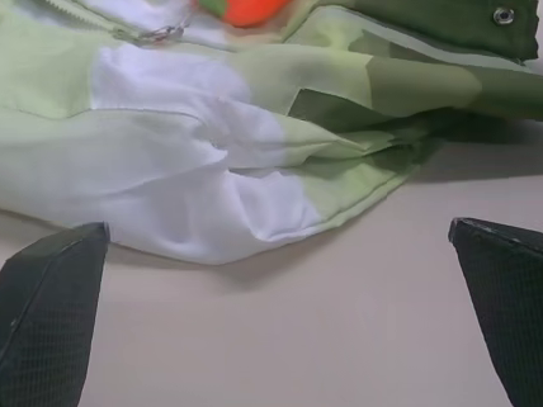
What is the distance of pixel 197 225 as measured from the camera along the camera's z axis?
18.6cm

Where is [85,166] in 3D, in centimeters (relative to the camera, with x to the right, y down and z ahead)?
(-6.7, -1.3, 17.6)

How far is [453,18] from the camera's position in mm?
335

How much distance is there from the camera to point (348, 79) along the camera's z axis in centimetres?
23.8

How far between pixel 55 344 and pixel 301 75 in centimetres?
19.1

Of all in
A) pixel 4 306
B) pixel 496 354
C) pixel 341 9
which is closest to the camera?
pixel 4 306

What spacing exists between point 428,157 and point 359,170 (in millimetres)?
52

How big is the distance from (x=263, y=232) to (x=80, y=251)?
0.11 metres

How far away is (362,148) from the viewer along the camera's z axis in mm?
235

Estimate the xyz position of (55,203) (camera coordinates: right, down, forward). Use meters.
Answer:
(-0.078, 0.000, 0.174)

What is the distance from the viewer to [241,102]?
22.2cm

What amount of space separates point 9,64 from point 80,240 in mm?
157

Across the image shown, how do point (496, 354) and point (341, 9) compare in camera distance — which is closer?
point (496, 354)

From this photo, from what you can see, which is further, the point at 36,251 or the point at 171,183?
the point at 171,183

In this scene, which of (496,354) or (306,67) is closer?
(496,354)

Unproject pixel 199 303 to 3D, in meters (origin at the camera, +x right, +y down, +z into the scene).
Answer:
(-0.025, 0.034, 0.171)

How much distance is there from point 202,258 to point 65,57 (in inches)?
4.21

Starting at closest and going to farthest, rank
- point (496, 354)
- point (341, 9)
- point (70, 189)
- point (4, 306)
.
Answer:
point (4, 306), point (496, 354), point (70, 189), point (341, 9)

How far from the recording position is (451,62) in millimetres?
313

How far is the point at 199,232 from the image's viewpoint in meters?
0.19

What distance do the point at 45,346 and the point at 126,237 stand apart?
0.381 ft

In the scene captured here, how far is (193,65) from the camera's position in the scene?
0.741 ft

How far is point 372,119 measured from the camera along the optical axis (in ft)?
0.81
